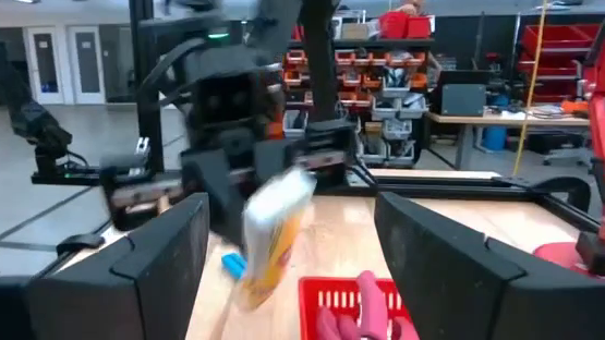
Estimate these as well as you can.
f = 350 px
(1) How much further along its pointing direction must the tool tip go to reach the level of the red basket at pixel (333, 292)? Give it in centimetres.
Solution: 15.6 cm
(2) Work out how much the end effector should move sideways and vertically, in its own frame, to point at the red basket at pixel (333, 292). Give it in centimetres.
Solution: right by 5.8 cm, down by 18.2 cm
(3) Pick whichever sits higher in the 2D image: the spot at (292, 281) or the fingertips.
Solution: the fingertips
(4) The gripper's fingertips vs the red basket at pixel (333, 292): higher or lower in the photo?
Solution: higher
